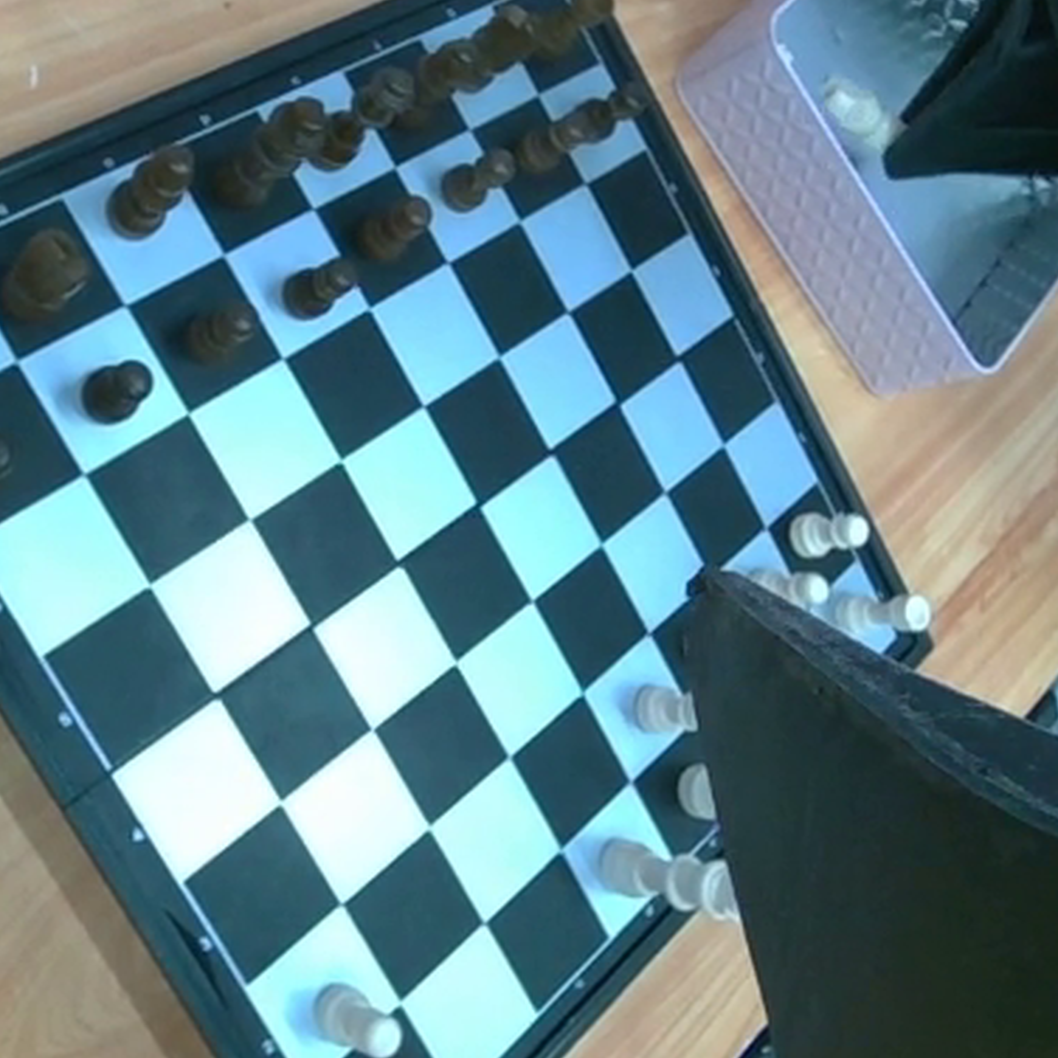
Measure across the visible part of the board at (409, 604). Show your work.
Actual span ≈ 31.4 cm
Endpoints: (150, 98), (611, 997)
Apparent span = √((611 - 150)² + (997 - 98)²) = 1010 px
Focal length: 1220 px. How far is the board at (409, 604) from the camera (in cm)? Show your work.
Distance = focal length · actual span / apparent span = 1220 · 31.4 / 1010 = 37.9 cm
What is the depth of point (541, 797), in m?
0.387
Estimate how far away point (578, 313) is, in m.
0.425
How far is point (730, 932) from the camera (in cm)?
44.2
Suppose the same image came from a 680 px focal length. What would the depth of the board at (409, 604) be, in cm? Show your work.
Distance = focal length · actual span / apparent span = 680 · 31.4 / 1010 = 21.1 cm
